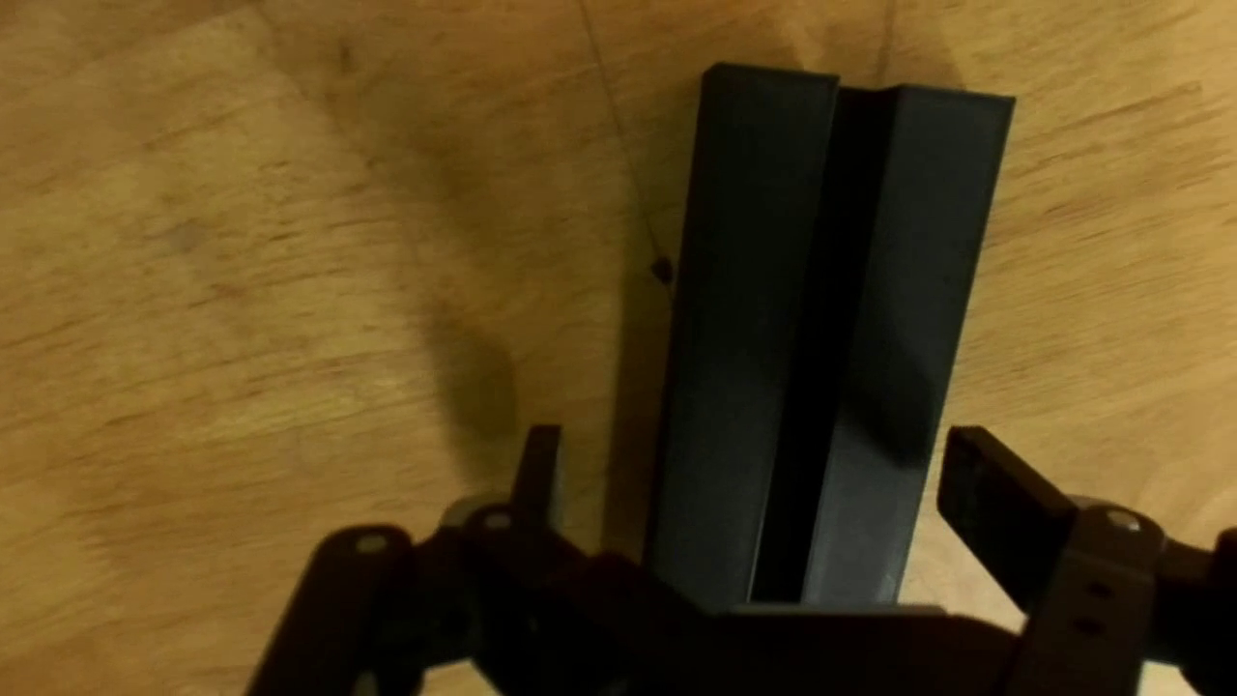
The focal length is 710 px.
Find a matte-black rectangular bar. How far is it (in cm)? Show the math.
Position in the image: (835, 233)
Edges: (672, 330), (951, 366)
Apparent span = √((951 − 672)² + (366 − 330)²) = 281 px
Real span ≈ 6.1 cm
Depth = focal length × real span / apparent span = 710 × 6.1 / 281 = 15.4 cm
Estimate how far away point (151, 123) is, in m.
0.147
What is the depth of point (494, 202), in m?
0.158
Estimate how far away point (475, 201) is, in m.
0.158
